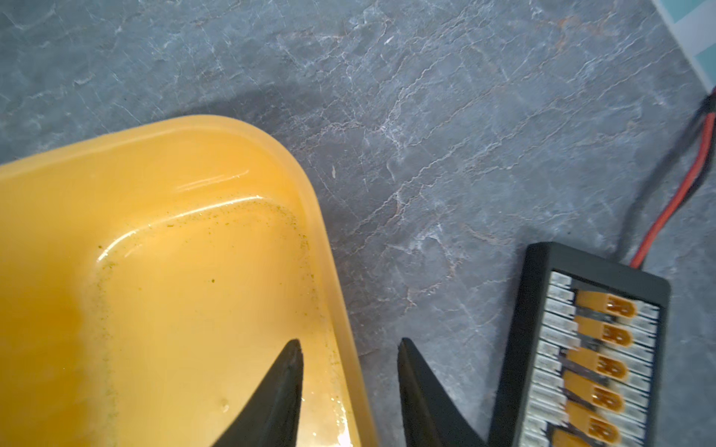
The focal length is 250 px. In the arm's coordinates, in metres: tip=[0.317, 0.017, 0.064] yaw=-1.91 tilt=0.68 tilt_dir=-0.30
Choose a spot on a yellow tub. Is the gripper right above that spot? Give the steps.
Yellow tub: pixel (167, 269)
Going straight down, the gripper lands at: (356, 328)
Offset right in the picture ≈ -0.113 m
Offset up in the picture ≈ 0.032 m
Picture right, in the arm's axes = (cos(yaw), sin(yaw)) = (cos(-1.91), sin(-1.91)) = (-0.333, -0.943)
Picture up, in the arm's axes = (-sin(yaw), cos(yaw)) = (0.943, -0.333)
Move = offset right × picture right + offset up × picture up = -0.113 × (-0.333, -0.943) + 0.032 × (0.943, -0.333) = (0.068, 0.096) m
Target = tip + move = (0.317, 0.017) + (0.068, 0.096) = (0.385, 0.113) m
Length of the move = √(0.068² + 0.096²) = 0.118 m
Lined up (within 0.02 m)? 0.118 ≥ 0.02, so no
